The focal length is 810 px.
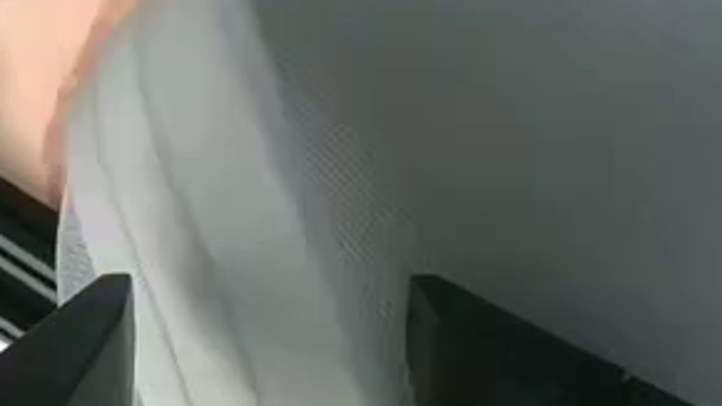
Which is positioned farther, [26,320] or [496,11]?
[26,320]

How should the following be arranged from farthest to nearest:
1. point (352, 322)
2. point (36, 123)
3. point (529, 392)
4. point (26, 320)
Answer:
point (26, 320)
point (36, 123)
point (352, 322)
point (529, 392)

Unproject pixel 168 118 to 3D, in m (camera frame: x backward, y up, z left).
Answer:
(-0.117, 0.013, 0.029)

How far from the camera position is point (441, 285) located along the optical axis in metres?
0.104

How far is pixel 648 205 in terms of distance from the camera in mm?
125

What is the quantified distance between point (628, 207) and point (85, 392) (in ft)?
0.274

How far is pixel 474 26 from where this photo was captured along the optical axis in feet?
0.399

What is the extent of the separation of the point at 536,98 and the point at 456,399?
0.050 metres

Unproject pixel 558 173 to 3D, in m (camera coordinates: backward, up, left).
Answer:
(-0.126, 0.004, -0.028)

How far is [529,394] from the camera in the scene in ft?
0.254

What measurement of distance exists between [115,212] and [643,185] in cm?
8.0

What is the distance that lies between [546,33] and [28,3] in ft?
0.513

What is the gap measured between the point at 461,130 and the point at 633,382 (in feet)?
0.172

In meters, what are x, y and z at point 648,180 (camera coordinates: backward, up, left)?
(-0.125, 0.003, -0.040)

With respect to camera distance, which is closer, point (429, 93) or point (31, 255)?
point (429, 93)

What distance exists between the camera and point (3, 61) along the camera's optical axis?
0.234m

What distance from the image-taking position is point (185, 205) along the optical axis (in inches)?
4.65

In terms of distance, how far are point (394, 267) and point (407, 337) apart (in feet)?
0.037

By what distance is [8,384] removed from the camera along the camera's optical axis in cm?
7.0

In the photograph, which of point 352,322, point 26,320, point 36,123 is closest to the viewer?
point 352,322

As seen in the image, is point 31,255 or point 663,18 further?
point 31,255

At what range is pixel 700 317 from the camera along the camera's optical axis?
0.417ft

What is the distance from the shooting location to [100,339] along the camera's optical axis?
83 millimetres
